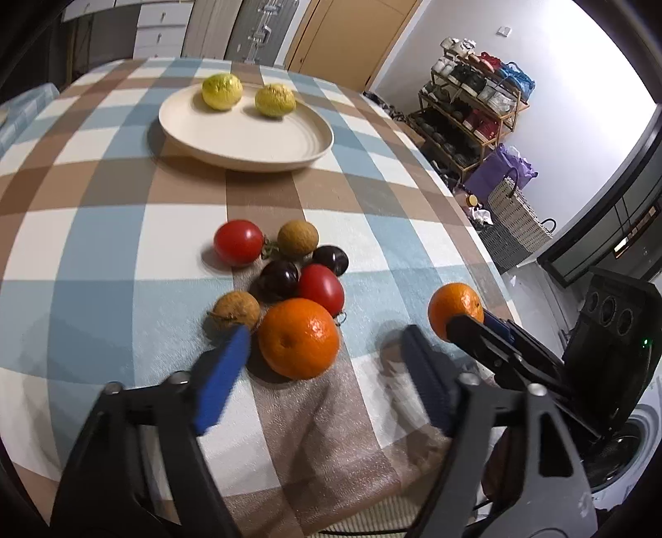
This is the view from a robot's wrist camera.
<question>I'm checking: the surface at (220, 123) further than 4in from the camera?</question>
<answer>yep</answer>
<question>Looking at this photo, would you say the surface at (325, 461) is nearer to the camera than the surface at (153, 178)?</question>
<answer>yep</answer>
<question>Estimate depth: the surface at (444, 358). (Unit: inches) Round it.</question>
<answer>3</answer>
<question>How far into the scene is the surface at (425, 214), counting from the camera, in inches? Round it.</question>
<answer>12</answer>
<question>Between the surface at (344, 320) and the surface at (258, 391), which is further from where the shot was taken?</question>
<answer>surface at (344, 320)</answer>
